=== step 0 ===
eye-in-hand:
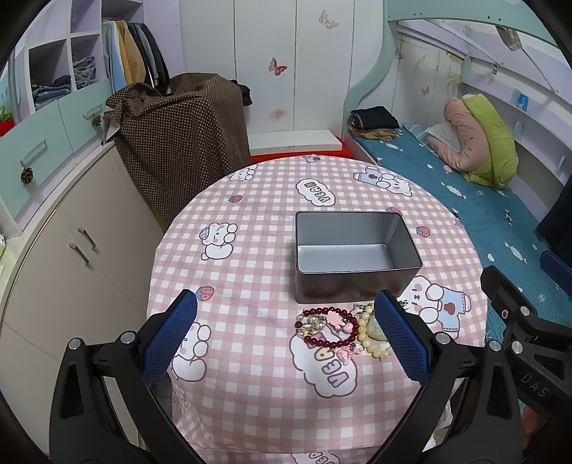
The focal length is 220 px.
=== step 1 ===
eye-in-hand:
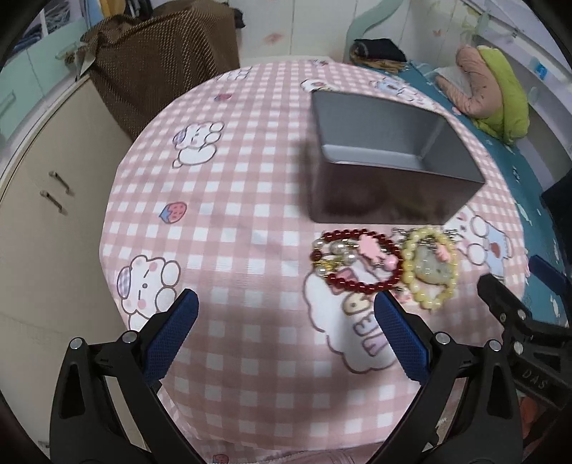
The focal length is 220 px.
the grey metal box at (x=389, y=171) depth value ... 11.9 cm
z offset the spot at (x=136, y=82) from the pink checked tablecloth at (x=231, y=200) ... 34.1 cm
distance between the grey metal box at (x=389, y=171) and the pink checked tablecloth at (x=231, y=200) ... 12.7 cm
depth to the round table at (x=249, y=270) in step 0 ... 29.5 cm
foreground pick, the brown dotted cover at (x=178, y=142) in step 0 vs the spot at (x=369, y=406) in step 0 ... the spot at (x=369, y=406) in step 0
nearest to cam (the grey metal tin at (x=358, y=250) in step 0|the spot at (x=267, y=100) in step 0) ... the grey metal tin at (x=358, y=250) in step 0
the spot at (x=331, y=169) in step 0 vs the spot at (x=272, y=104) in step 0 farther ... the spot at (x=272, y=104) in step 0
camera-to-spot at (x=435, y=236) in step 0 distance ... 32.9 cm
